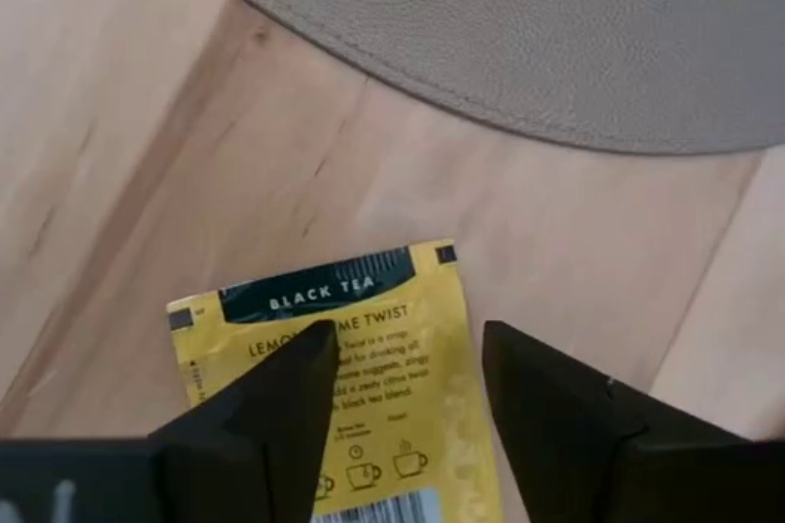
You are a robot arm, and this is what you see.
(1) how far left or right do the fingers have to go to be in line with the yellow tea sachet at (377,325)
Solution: left: 0.8 cm
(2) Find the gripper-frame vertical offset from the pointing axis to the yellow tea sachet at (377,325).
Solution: up: 1.0 cm
